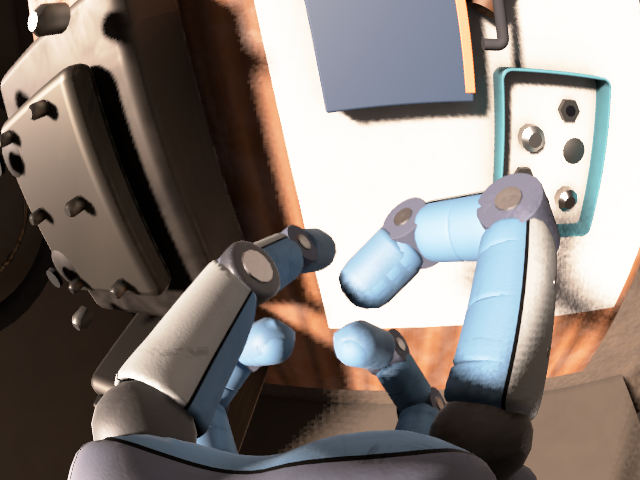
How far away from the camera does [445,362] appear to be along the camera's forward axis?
0.468 meters

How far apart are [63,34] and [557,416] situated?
2.787 meters

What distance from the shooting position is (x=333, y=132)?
298 millimetres

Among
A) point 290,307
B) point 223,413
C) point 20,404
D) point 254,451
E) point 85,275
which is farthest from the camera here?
point 254,451

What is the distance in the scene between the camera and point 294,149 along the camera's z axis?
0.315 metres

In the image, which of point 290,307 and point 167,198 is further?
point 290,307

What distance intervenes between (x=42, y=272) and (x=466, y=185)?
1.737 metres

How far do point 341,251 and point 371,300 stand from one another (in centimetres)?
28.6

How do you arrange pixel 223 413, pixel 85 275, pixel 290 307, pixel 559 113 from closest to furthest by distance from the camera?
pixel 223 413 < pixel 559 113 < pixel 85 275 < pixel 290 307

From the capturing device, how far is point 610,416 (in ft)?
4.298

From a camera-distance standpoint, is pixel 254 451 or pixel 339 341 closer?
pixel 339 341

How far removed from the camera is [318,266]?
0.412ft

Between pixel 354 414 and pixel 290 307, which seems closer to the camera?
pixel 290 307

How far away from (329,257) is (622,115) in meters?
0.367

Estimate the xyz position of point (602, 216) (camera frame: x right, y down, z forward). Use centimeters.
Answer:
(35.1, -2.9, 27.4)

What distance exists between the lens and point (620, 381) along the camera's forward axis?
4.862 ft

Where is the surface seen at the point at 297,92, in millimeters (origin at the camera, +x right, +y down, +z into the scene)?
(-22, -144, 281)

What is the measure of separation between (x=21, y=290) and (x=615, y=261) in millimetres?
1969

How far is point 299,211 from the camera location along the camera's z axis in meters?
0.363

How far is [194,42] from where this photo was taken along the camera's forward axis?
10.60 inches

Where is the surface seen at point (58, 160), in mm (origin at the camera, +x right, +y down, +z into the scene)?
(-249, -76, 217)

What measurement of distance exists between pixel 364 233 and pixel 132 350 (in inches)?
14.17

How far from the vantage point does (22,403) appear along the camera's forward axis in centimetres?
101.7
